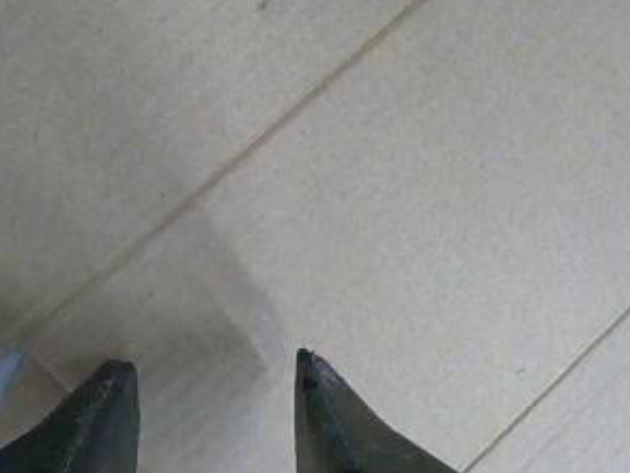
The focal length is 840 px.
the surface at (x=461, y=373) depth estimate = 182mm
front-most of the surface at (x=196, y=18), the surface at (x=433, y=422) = The surface at (x=196, y=18)
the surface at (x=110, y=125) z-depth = 138mm
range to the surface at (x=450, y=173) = 172mm
